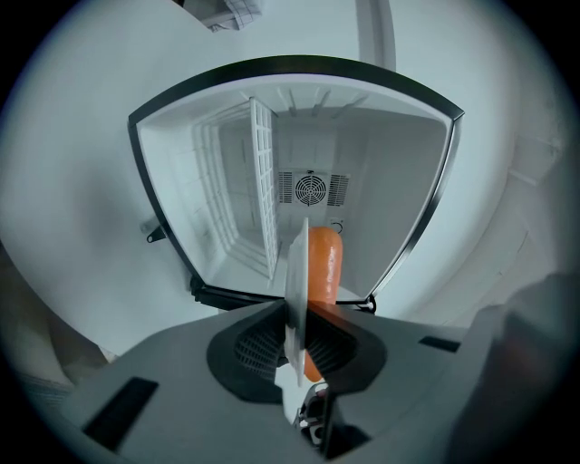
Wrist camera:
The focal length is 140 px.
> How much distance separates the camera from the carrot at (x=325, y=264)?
11 cm
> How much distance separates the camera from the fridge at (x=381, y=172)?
24 cm
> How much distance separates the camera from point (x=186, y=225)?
24 cm
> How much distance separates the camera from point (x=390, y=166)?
21 cm
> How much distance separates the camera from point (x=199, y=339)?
5 cm
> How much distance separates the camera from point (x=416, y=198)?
16 cm
